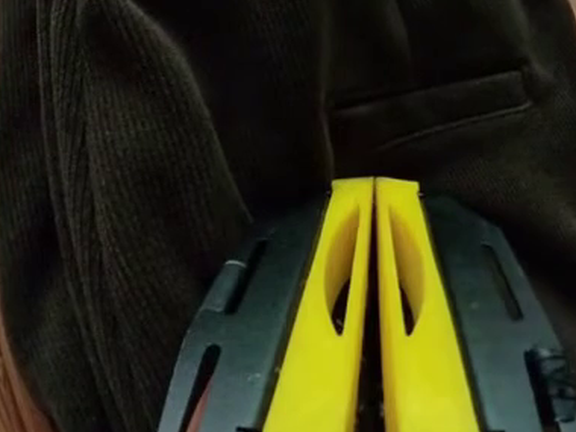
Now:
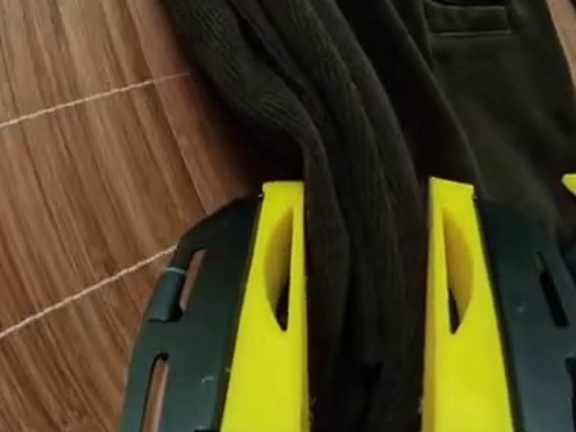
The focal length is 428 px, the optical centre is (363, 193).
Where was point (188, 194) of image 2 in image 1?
hidden
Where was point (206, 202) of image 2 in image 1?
hidden
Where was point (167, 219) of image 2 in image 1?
hidden
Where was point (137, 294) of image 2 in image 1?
hidden
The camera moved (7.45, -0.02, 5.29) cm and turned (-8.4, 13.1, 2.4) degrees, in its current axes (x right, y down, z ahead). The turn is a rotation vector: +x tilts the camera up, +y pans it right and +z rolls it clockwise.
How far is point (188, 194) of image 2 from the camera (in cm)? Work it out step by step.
Same point in image 1: hidden, so can't triangulate
Depth ≈ 16.5 cm
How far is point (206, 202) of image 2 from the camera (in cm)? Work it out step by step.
Same point in image 1: hidden, so can't triangulate
Depth ≈ 17.0 cm
